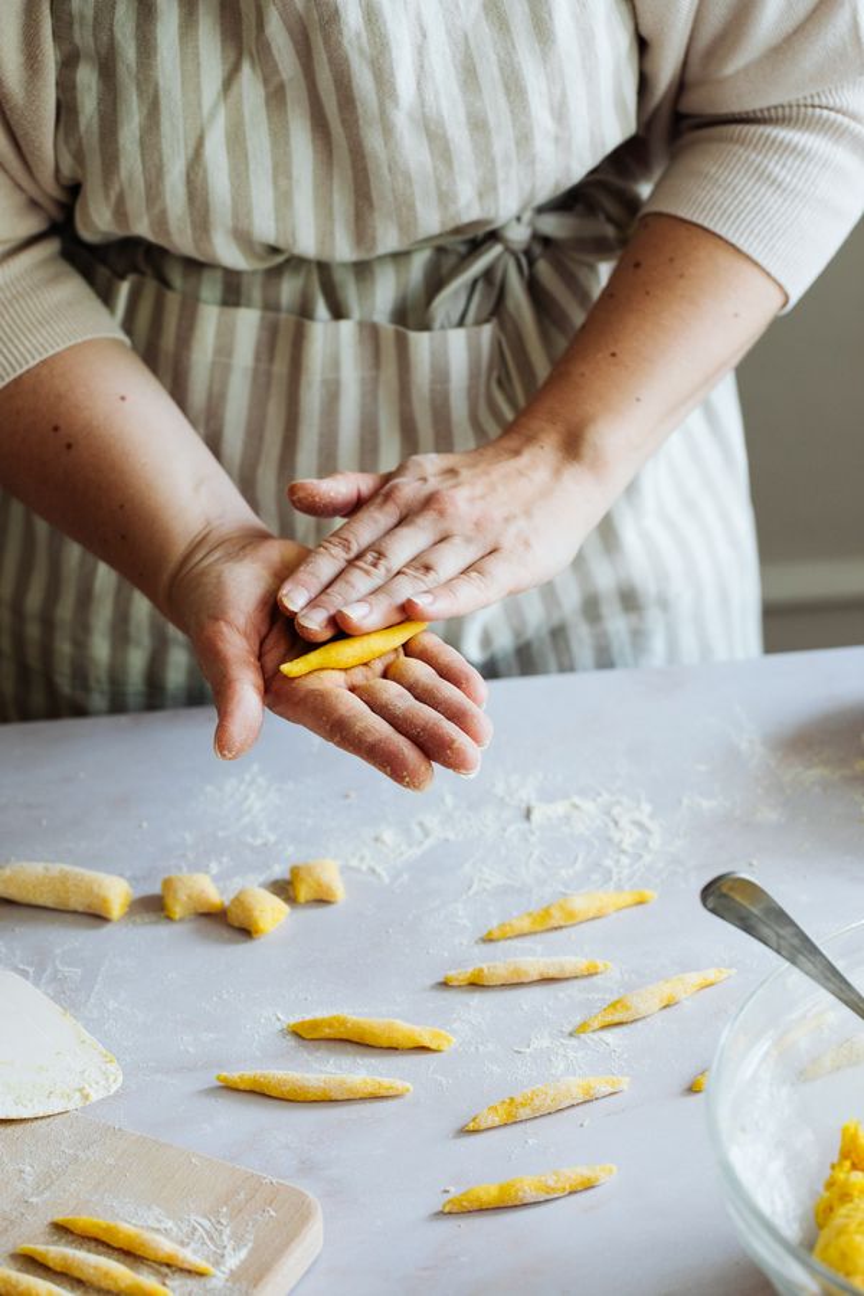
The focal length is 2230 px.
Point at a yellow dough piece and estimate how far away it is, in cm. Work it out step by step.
Pixel: (313, 1086)
Edges: (219, 1082), (409, 1090)
Span in pixels = √((409 - 219)² + (1090 - 1082)²) = 190 px
True span ≈ 7.3 cm
Depth = focal length × true span / span in pixels = 2230 × 7.3 / 190 = 85.7 cm
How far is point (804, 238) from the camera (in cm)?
110.1
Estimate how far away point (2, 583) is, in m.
1.25
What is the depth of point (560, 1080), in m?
0.85
